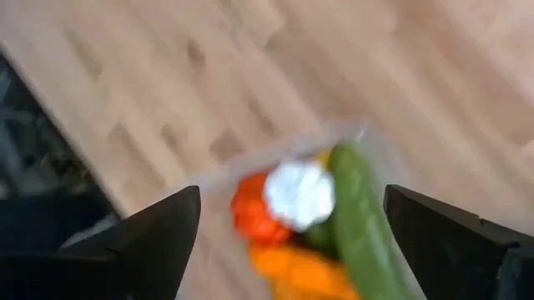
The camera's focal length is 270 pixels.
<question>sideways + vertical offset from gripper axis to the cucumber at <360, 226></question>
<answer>right: 6.4 centimetres, then down: 8.5 centimetres</answer>
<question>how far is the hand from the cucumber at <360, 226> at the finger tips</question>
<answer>14.4 centimetres</answer>
